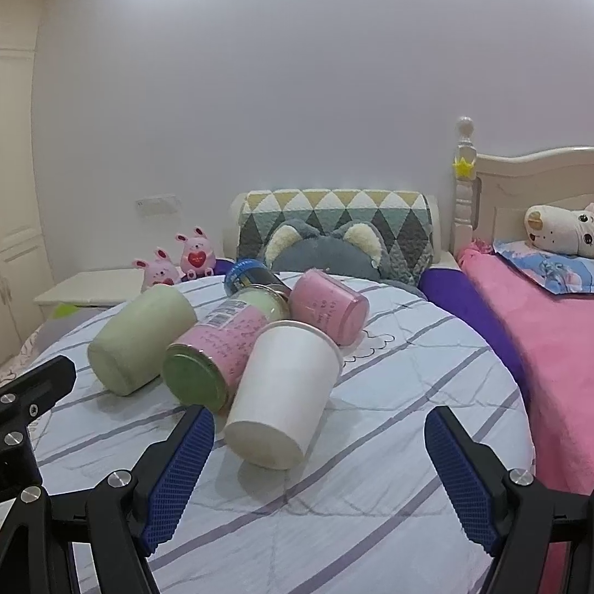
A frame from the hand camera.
| the white paper cup seen at (295,364) depth (metres) | 0.22 |
| the striped quilt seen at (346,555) z-depth (metres) | 0.15 |
| the white paper cup seen at (295,364) width, estimated (metres) | 0.06 |
